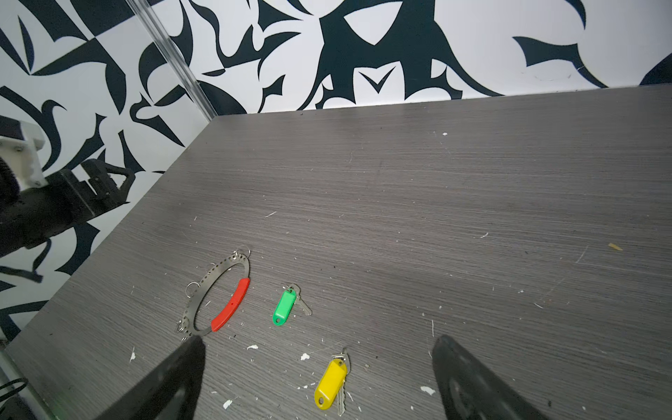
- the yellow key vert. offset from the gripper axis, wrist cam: down 7.4 inches
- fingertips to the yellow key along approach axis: 3.7 inches
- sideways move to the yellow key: right 0.6 inches
